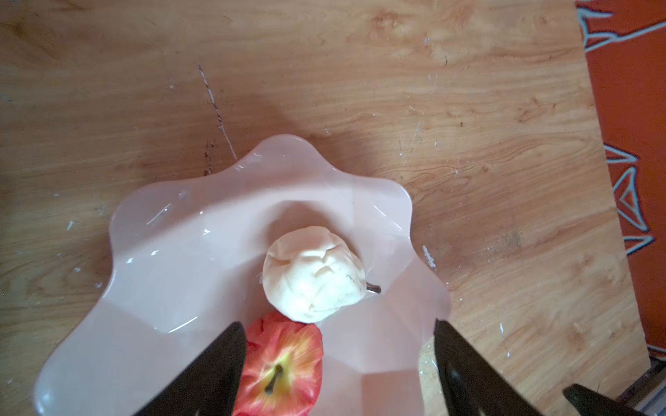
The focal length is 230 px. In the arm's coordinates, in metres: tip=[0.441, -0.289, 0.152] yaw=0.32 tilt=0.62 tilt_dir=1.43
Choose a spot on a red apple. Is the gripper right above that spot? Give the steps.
Red apple: pixel (281, 379)
Going straight down, the gripper lands at: (306, 290)
Error right in the image ≈ -0.016 m
Error up in the image ≈ -0.051 m
Image right, in the arm's axes = (cos(yaw), sin(yaw)) = (cos(0.32), sin(0.32)) = (0.949, 0.315)
Image up, in the arm's axes = (-sin(yaw), cos(yaw)) = (-0.315, 0.949)
Move = error right * image right + error up * image up = -0.016 * (0.949, 0.315) + (-0.051) * (-0.315, 0.949) = (0.001, -0.053) m
Goal = tip + move = (0.441, -0.289) + (0.001, -0.053) = (0.442, -0.342) m
Length of the move = sqrt(0.001^2 + (-0.053)^2) = 0.053 m
Lined up (within 0.02 m)? 0.053 >= 0.02, so no
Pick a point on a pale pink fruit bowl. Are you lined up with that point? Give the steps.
Pale pink fruit bowl: pixel (193, 231)
Going straight down, the gripper lands at: (306, 290)
Error right in the image ≈ -0.077 m
Error up in the image ≈ 0.036 m
Image right, in the arm's axes = (cos(yaw), sin(yaw)) = (cos(0.32), sin(0.32)) = (0.949, 0.315)
Image up, in the arm's axes = (-sin(yaw), cos(yaw)) = (-0.315, 0.949)
Move = error right * image right + error up * image up = -0.077 * (0.949, 0.315) + 0.036 * (-0.315, 0.949) = (-0.084, 0.010) m
Goal = tip + move = (0.441, -0.289) + (-0.084, 0.010) = (0.357, -0.279) m
Length of the move = sqrt((-0.084)^2 + 0.010^2) = 0.085 m
Lined up (within 0.02 m)? 0.085 >= 0.02, so no
